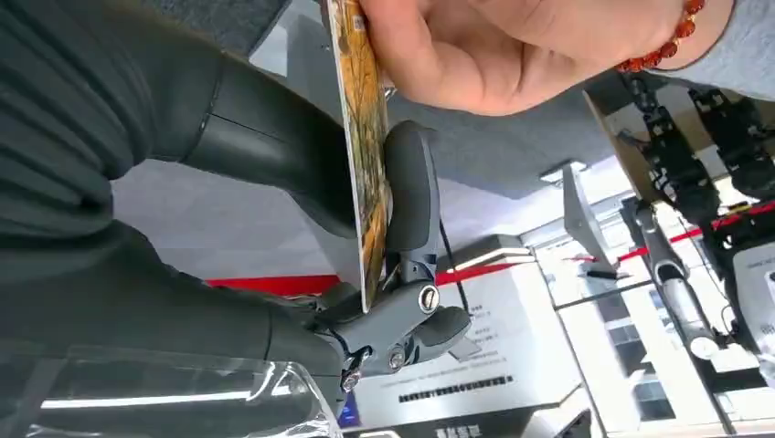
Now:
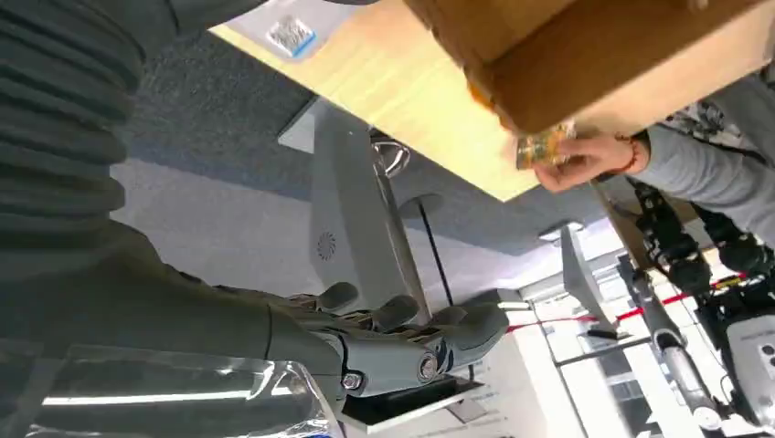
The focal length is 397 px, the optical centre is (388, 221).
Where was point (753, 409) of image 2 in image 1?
[754, 337]
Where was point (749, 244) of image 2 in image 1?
[765, 165]
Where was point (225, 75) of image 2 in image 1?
out of view
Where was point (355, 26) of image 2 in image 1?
out of view
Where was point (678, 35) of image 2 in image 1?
out of view
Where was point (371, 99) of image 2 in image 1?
out of view
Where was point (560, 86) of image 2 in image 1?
out of view
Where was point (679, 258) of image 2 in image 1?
[687, 185]
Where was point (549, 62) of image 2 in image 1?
out of view
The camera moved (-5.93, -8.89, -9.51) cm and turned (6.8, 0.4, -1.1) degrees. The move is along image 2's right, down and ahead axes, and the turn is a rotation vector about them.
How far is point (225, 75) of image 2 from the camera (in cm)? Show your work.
Same point in image 1: out of view, so can't triangulate
Estimated depth: about 116.2 cm
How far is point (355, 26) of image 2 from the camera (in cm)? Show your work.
Same point in image 1: out of view, so can't triangulate
Estimated depth: about 29.1 cm
